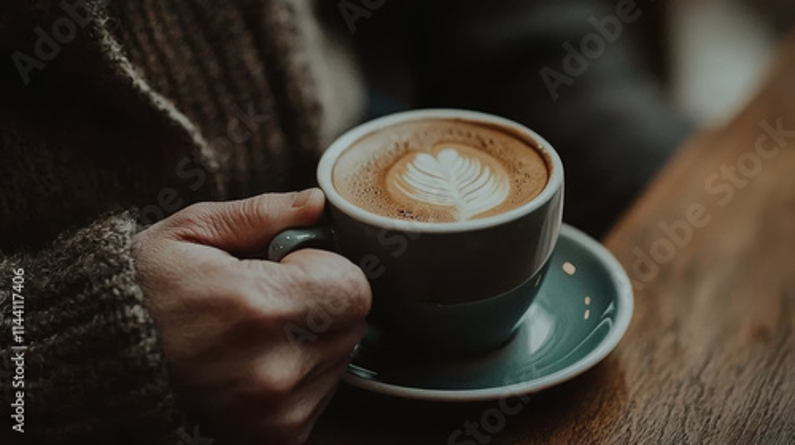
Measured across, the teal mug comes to 9.7 cm.
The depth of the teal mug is 48.5 cm.
